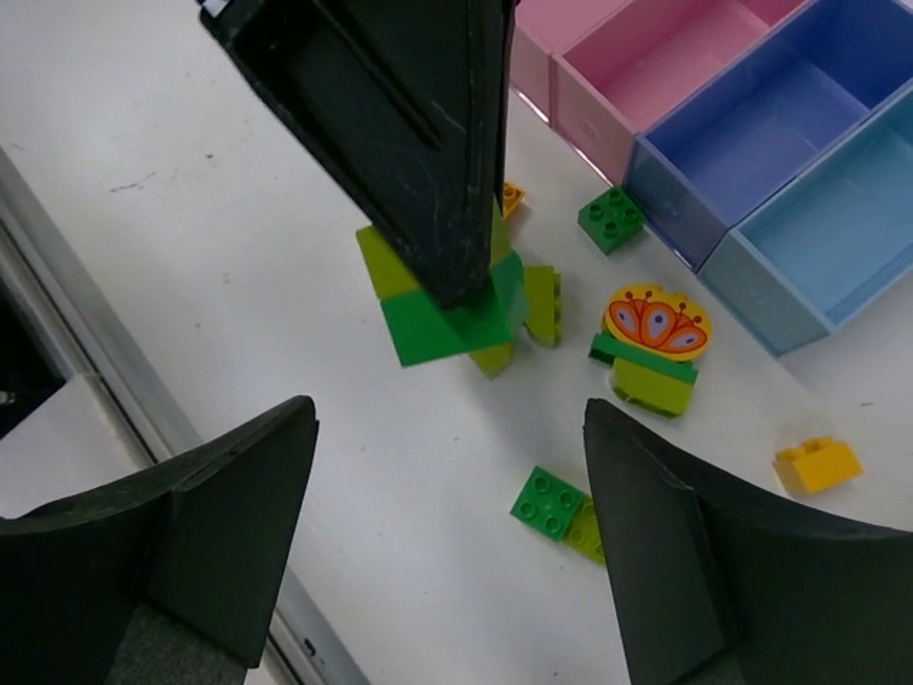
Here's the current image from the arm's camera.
Operator: Which vertical edge of the picture, right or left, is nearest to the pink bin at pixel column 654, row 50?
Robot: right
Operator: From the camera's viewpoint, should the small green brick at pixel column 547, row 505 be moved left or right to close the sideways gap to the orange-yellow brick at pixel column 819, row 464?
Robot: right
Operator: Approaching the orange-yellow brick at pixel column 819, row 464 to sweep it apart from the small green brick at pixel column 547, row 505: come at it from the right or left, in camera terms?
Robot: left
